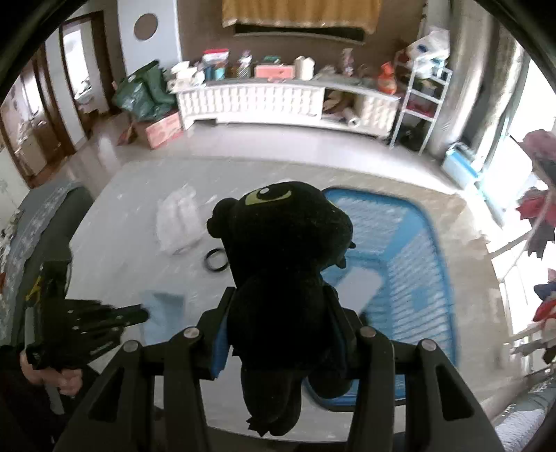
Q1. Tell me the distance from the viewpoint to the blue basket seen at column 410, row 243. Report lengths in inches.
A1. 11.7

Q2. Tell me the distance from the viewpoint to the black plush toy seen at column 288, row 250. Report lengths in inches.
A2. 4.0

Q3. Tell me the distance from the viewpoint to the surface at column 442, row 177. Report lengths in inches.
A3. 50.9

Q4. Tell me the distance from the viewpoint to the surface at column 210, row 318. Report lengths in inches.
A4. 3.5

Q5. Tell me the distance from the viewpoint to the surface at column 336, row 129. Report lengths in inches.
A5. 60.8

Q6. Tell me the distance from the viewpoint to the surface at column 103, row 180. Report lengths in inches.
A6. 48.1

